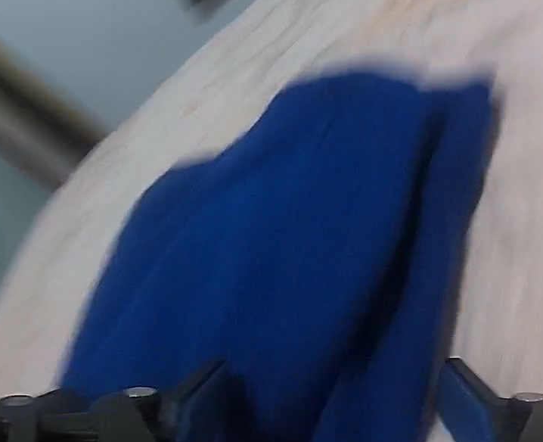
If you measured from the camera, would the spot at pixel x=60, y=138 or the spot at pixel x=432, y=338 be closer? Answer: the spot at pixel x=432, y=338
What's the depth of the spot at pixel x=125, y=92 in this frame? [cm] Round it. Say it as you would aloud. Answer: one hundred sixty-three centimetres
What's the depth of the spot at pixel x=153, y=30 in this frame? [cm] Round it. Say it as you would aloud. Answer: one hundred fifty-two centimetres
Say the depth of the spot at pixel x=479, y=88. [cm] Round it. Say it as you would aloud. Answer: twenty centimetres
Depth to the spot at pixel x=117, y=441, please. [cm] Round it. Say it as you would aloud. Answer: eight centimetres
